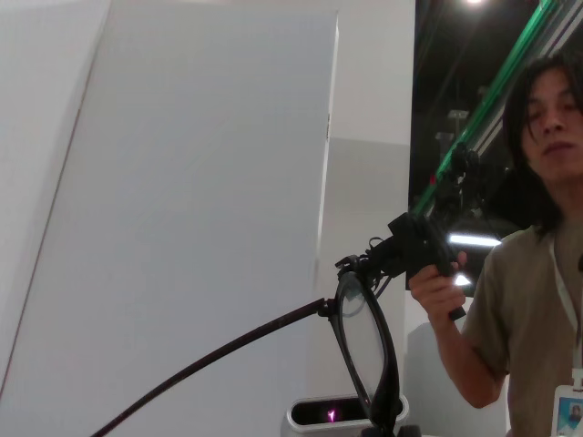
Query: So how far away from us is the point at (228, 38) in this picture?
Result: 34.2 in from the camera.
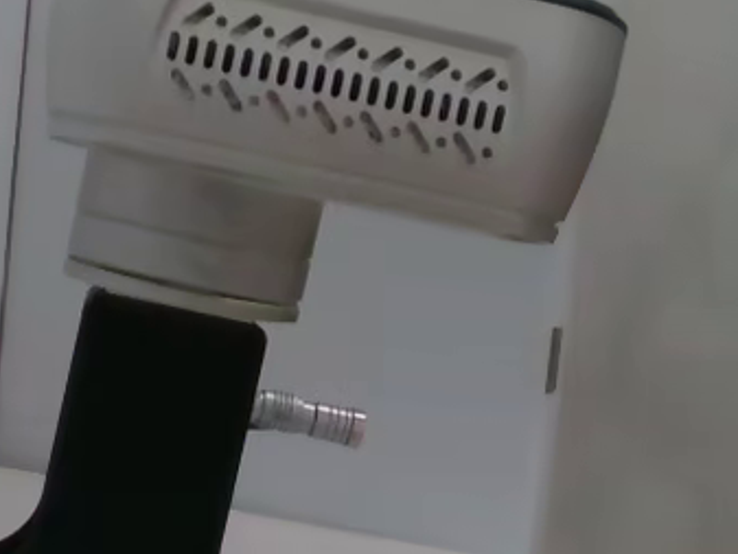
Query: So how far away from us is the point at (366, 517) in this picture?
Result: 35.1 in from the camera.
